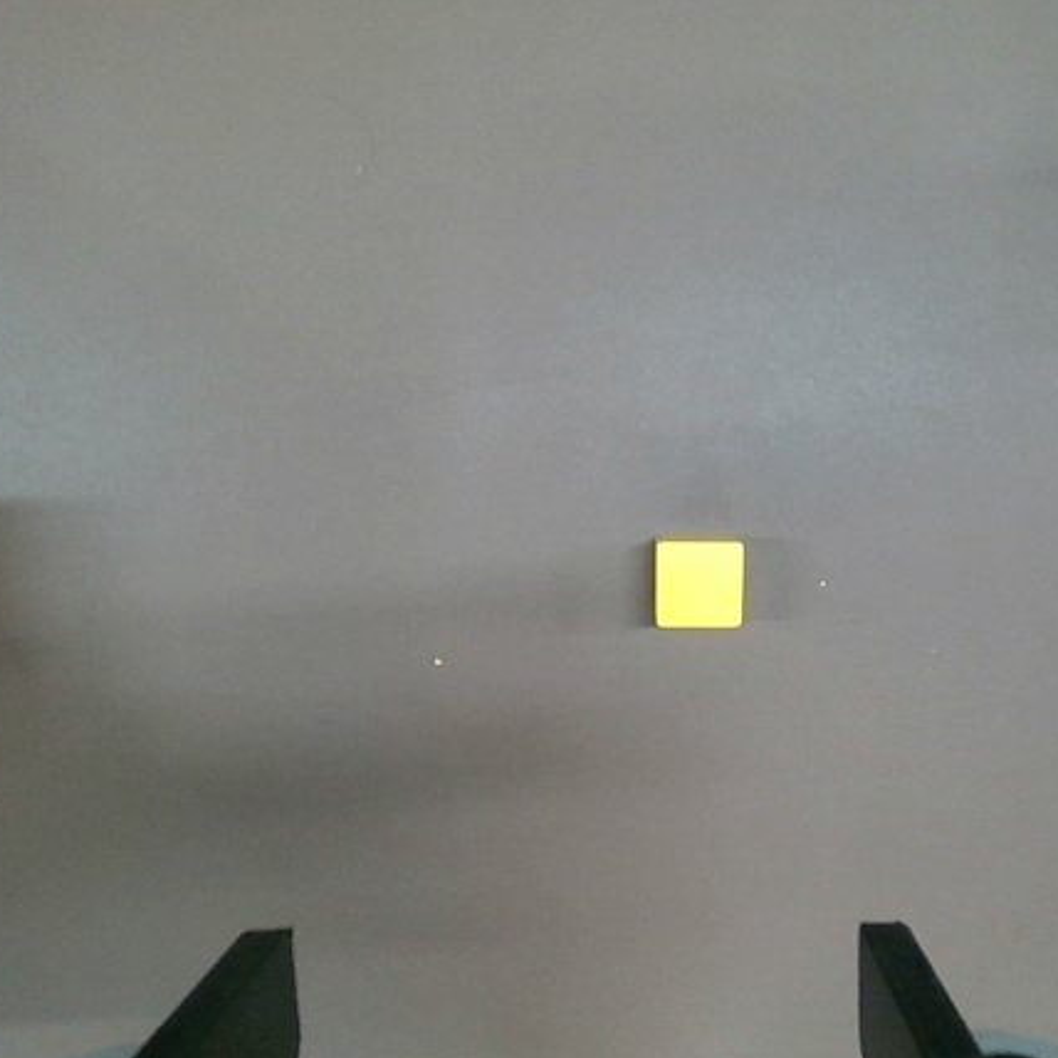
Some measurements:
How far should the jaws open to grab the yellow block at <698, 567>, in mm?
Approx. 51 mm.
